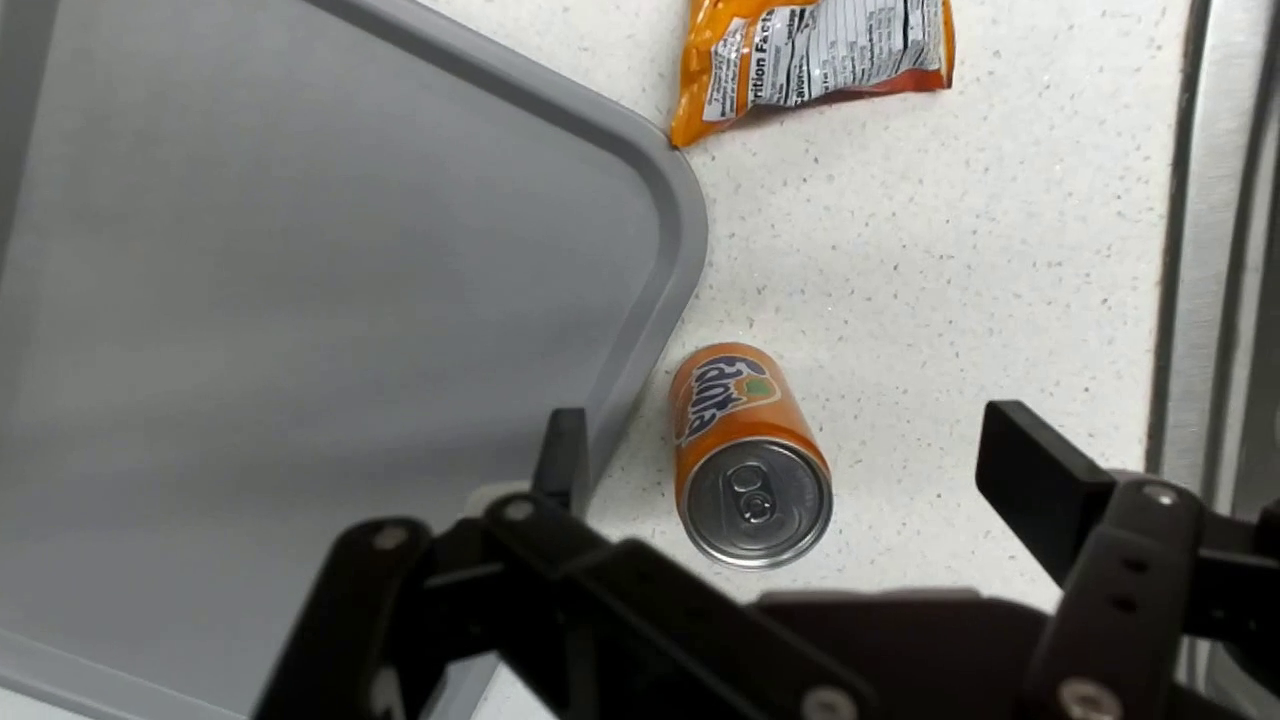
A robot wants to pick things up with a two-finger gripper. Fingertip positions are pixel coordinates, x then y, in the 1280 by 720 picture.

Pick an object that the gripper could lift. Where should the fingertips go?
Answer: [[649, 487], [843, 438]]

